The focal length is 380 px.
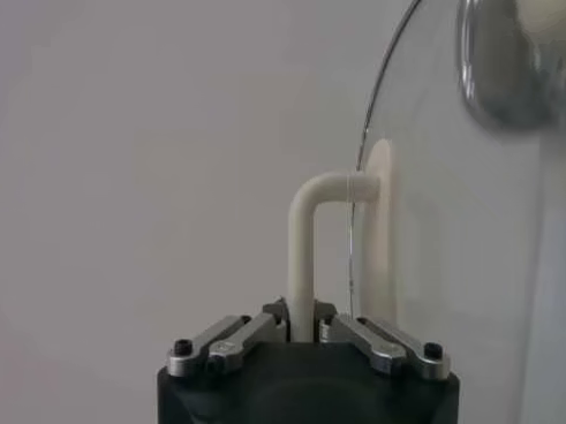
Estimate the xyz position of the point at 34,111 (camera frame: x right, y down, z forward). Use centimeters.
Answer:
(-35.4, -14.3, 53.8)

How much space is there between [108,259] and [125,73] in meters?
0.26

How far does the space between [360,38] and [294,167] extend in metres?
0.20

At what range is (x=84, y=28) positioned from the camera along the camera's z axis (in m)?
0.54

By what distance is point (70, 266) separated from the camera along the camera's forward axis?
20.67 inches

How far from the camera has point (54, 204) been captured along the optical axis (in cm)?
53.2

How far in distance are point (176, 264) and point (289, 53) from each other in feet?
1.08

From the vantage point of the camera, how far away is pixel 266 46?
20.84 inches

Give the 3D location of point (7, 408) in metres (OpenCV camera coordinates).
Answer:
(-0.383, 0.273, 0.518)

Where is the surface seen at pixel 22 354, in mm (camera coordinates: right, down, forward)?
(-363, 198, 521)

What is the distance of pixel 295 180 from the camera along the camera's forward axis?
1.720ft

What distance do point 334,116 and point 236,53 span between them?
0.533 feet

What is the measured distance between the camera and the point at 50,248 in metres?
0.53

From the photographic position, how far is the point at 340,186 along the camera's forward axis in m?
0.22

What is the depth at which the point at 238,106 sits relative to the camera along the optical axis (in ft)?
1.73

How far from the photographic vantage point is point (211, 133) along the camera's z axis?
528 millimetres

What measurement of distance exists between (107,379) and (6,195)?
29.7 cm

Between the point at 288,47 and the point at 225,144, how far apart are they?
160 millimetres
